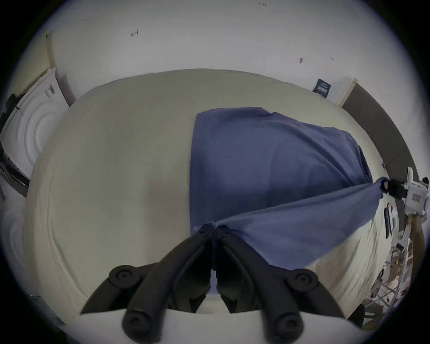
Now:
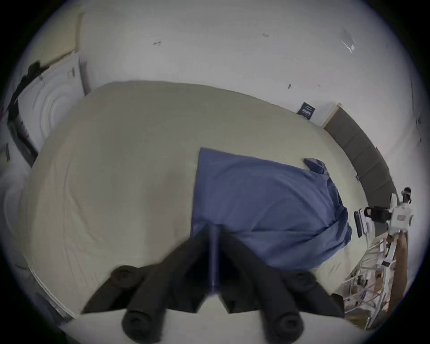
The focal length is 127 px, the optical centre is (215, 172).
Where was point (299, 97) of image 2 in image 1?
[313, 73]
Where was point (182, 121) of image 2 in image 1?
[171, 119]
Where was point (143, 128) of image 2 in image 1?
[119, 140]
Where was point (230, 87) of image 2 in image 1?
[231, 67]
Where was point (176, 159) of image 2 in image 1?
[163, 185]
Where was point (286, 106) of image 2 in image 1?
[300, 83]
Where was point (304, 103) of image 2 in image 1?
[319, 80]
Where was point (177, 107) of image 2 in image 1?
[164, 100]
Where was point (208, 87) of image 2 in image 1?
[205, 70]
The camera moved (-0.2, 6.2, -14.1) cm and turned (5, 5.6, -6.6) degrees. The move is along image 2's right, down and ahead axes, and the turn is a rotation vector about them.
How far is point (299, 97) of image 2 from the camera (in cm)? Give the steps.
Match in image 1: (313, 73)
Lens distortion: too large to triangulate
Depth by eye ≈ 78.7 cm
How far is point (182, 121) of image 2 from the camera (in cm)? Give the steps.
Match in image 1: (171, 119)
Lens distortion: too large to triangulate
Depth by eye ≈ 41.5 cm
